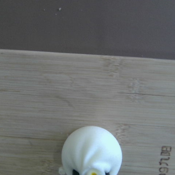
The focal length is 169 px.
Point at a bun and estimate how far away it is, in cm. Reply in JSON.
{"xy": [91, 149], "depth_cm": 13.7}
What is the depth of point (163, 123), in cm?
16.5
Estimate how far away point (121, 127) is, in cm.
16.7
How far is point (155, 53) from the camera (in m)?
0.174
